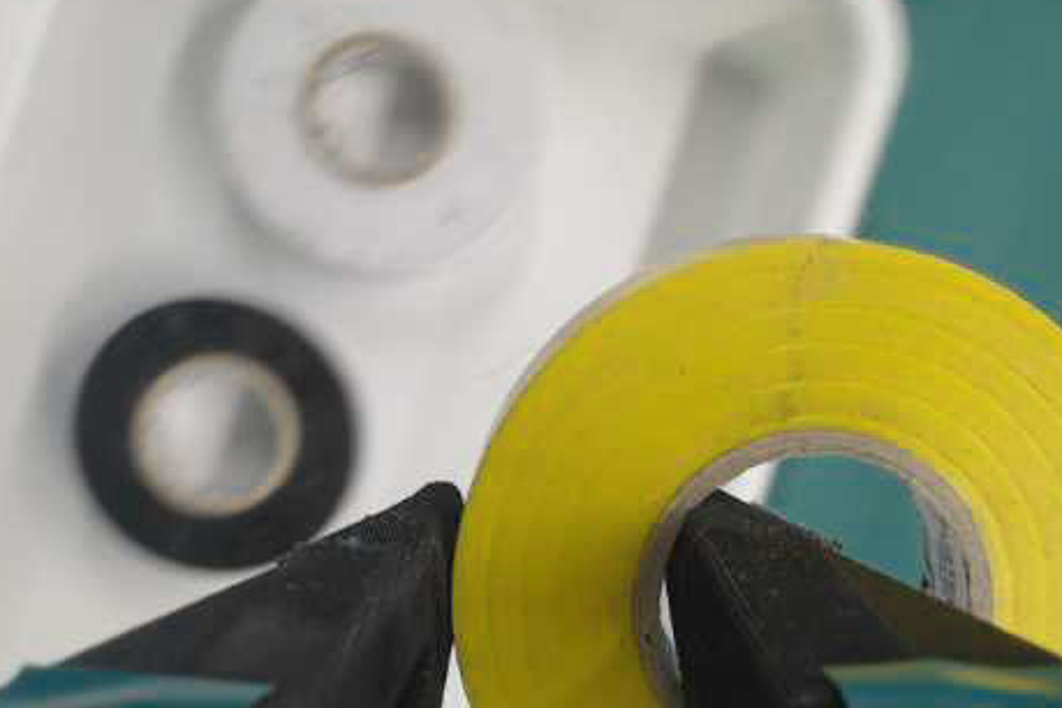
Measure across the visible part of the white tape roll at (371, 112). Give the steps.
Actual span ≈ 7.5 cm
Opposite edges: (218, 113), (535, 113)
Apparent span = 535 - 218 = 317 px
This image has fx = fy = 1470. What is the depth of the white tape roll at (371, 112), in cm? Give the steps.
Distance from the camera = focal length × actual span / apparent span = 1470 × 7.5 / 317 = 34.8 cm
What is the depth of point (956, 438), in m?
0.14
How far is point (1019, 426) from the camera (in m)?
0.14
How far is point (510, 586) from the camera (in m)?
0.15
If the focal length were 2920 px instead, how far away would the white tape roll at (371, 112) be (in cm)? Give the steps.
Distance from the camera = focal length × actual span / apparent span = 2920 × 7.5 / 317 = 69.1 cm
